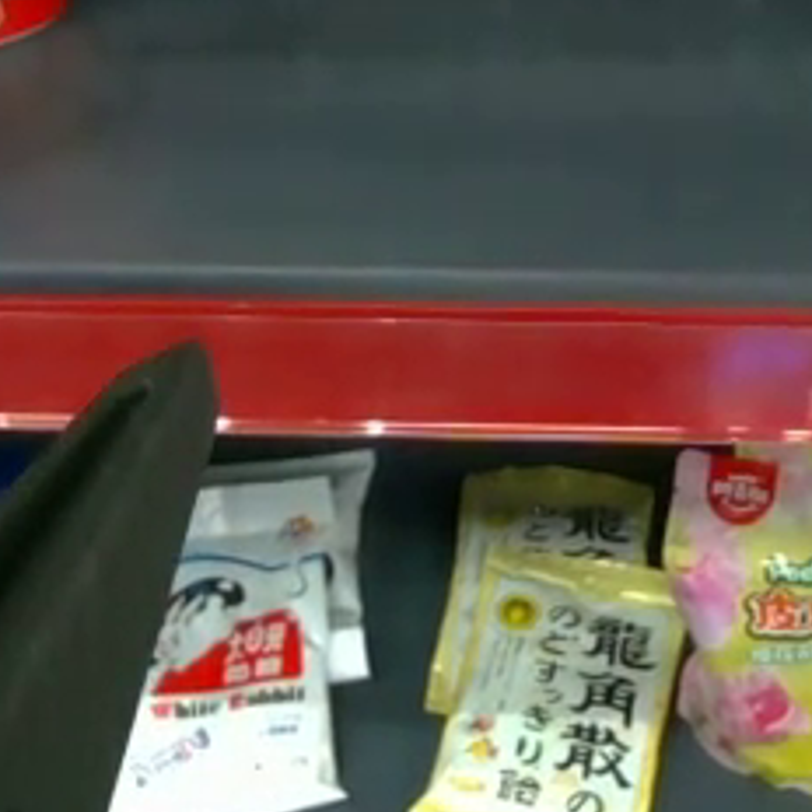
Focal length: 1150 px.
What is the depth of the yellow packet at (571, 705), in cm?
69.9
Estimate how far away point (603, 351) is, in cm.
32.6
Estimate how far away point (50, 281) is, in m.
0.335
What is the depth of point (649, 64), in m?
0.425
